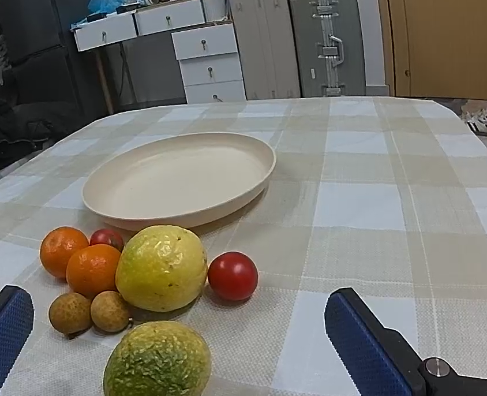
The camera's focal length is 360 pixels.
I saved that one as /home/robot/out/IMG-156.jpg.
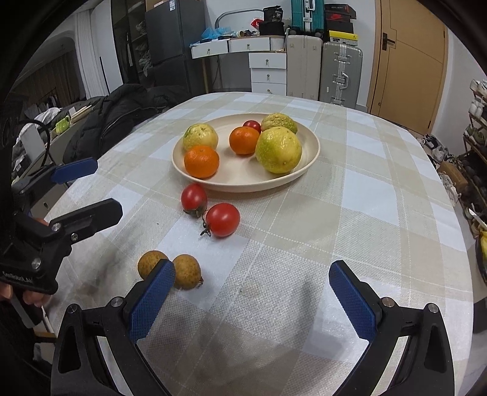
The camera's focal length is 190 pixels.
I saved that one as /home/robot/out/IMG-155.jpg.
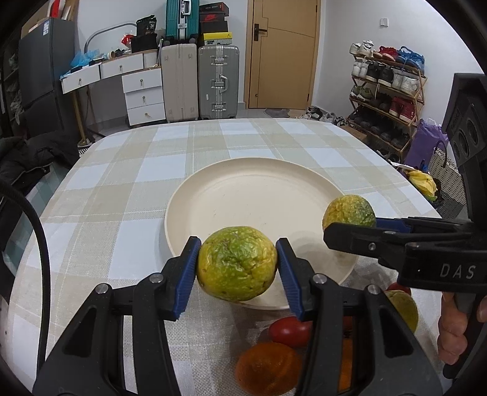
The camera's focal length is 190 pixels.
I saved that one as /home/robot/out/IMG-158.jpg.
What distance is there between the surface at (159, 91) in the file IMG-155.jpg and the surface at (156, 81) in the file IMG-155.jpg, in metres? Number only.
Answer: 1.63
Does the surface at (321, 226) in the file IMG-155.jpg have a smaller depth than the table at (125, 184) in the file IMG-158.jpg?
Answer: Yes.
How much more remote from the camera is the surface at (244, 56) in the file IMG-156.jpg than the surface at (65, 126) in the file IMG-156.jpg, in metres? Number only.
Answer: 0.83
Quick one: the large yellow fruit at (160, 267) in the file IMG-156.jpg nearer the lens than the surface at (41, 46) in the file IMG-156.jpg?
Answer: Yes.
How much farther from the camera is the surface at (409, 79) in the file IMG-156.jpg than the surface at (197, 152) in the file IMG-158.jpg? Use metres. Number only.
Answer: 1.69
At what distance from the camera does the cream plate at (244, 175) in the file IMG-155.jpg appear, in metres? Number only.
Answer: 0.22
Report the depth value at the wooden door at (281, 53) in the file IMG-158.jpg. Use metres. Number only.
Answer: 2.08
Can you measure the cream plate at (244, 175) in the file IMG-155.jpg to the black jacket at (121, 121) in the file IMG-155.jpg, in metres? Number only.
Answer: 0.68
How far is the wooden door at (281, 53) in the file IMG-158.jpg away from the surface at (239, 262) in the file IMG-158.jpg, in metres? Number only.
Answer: 2.92
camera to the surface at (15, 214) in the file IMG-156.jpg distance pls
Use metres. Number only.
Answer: 0.36
